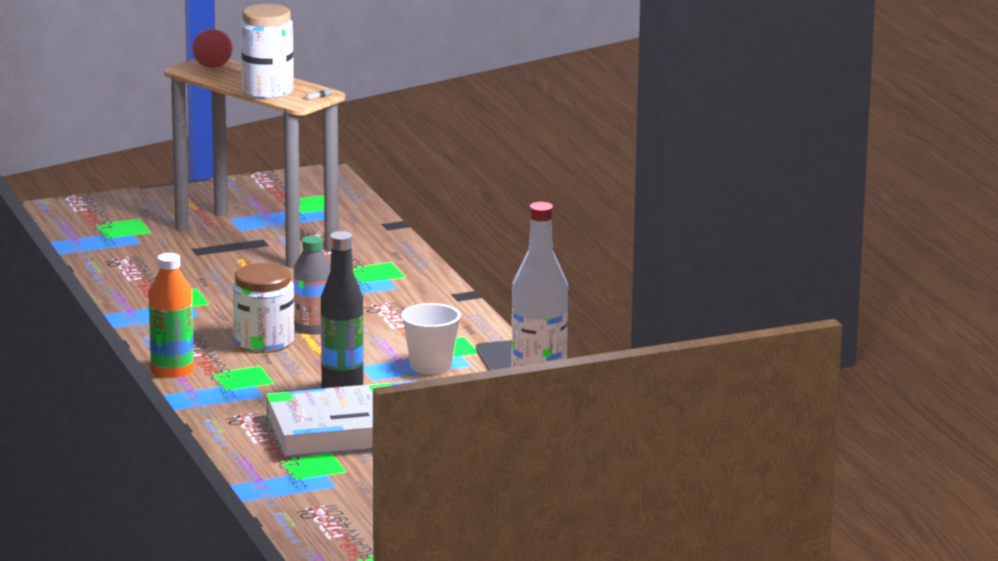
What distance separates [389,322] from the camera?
16.681 ft

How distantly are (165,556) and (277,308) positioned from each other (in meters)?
0.659

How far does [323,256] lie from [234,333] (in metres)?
0.170

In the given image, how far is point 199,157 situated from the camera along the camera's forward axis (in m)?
6.497

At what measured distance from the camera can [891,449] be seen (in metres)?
6.813

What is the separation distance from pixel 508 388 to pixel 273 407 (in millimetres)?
865

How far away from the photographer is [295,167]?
5220 mm

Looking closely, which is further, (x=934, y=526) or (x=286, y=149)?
(x=934, y=526)

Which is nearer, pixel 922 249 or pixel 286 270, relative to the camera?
pixel 286 270

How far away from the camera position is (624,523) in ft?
13.264

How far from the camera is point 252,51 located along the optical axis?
519.0cm

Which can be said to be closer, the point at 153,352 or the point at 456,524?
the point at 456,524

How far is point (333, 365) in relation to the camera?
4.821 metres

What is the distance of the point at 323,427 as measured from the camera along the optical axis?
4664 millimetres

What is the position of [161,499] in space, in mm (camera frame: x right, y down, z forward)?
(-426, 277, 4363)

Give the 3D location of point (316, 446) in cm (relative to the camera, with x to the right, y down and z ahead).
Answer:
(-24.7, 22.4, 465.8)

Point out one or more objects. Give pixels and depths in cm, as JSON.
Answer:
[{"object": "book", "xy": [323, 419], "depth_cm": 468.7}, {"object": "bottle", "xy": [309, 285], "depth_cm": 501.1}]

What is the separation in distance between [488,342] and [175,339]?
45.9 centimetres
